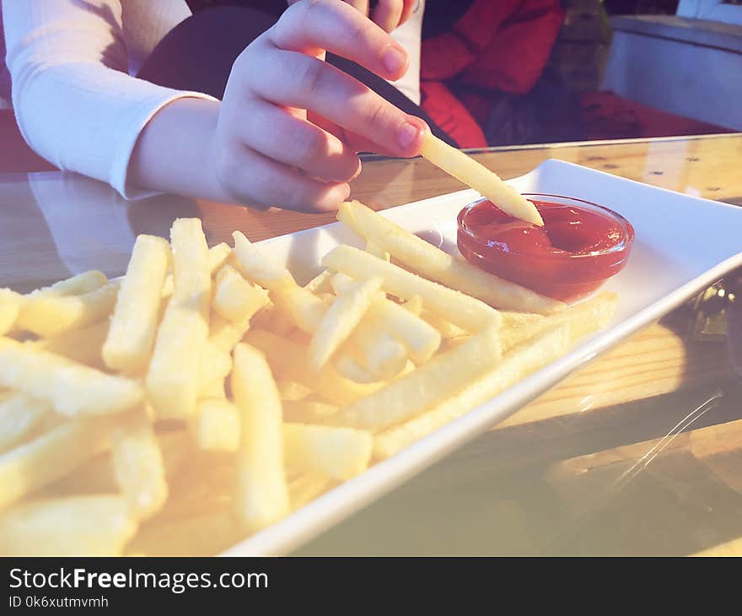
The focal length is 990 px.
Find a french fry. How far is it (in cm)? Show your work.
Position in the image: (442, 263)
Endpoints: (337, 213), (556, 310)
Span in the image = sqrt((556 - 337)^2 + (310 - 213)^2) = 240 px
Physical span: about 8.4 cm
Depth = focal length * physical span / span in the image = 990 * 8.4 / 240 = 34.6 cm
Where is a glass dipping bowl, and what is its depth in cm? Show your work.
Position in the image: (550, 265)
Endpoints: (459, 248), (627, 256)
Span in the image = sqrt((627 - 459)^2 + (256 - 248)^2) = 168 px
Physical span: about 6.5 cm
Depth = focal length * physical span / span in the image = 990 * 6.5 / 168 = 38.3 cm
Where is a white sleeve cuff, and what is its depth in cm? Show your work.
Position in the image: (133, 137)
Endpoints: (115, 189), (170, 91)
Span in the image = sqrt((170 - 115)^2 + (189 - 91)^2) = 112 px
Physical span: about 5.0 cm
Depth = focal length * physical span / span in the image = 990 * 5.0 / 112 = 44.2 cm
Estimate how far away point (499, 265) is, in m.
0.379
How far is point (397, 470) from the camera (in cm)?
27.2
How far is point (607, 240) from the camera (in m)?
0.390
